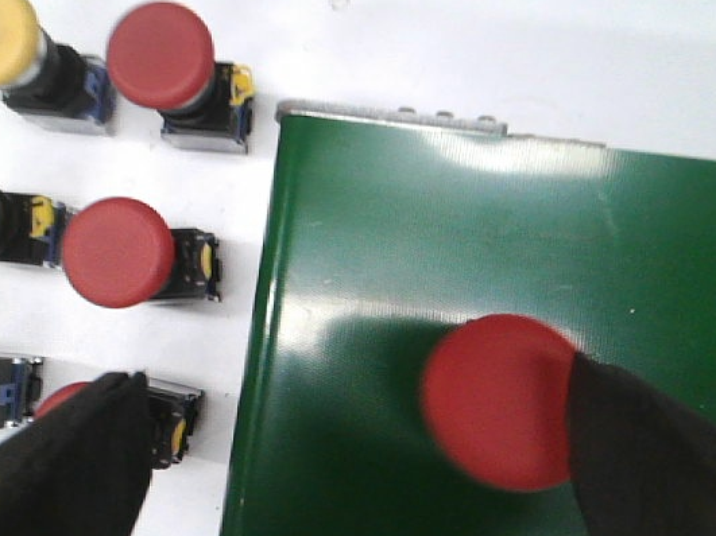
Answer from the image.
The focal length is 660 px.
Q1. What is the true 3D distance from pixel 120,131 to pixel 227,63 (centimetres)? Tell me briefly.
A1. Roughly 7.2 cm in a straight line.

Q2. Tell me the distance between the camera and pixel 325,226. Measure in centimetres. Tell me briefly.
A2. Maybe 22.7 cm.

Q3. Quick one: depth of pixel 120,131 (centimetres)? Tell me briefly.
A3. Looks like 30.7 cm.

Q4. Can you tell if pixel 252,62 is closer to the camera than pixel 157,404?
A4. no

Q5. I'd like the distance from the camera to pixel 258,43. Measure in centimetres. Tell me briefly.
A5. Roughly 30.8 cm.

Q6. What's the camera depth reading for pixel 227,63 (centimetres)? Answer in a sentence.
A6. Pixel 227,63 sits about 26.7 cm away.

